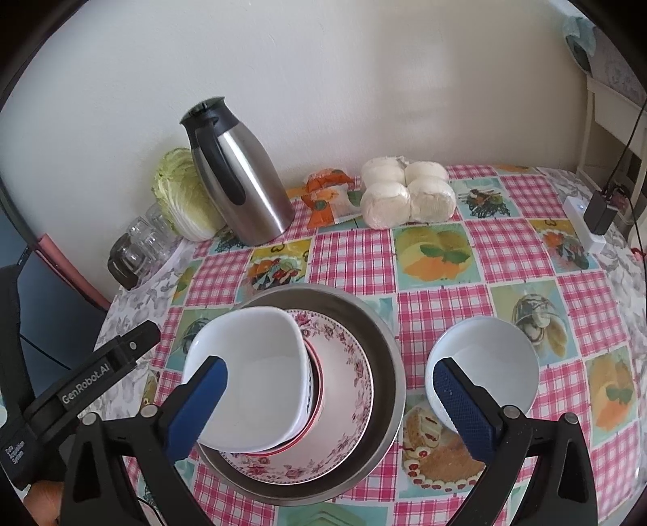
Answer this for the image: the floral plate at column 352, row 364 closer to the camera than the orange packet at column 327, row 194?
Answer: yes
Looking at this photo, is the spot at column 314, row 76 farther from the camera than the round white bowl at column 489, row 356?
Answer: yes
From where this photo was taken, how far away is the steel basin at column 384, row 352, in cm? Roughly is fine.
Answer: The depth is 21 centimeters.
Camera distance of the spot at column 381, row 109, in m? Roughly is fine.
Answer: Roughly 0.40 meters.
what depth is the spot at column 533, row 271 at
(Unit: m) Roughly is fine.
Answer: Maybe 0.26 meters.
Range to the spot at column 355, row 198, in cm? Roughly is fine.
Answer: I'd say 42 centimeters.
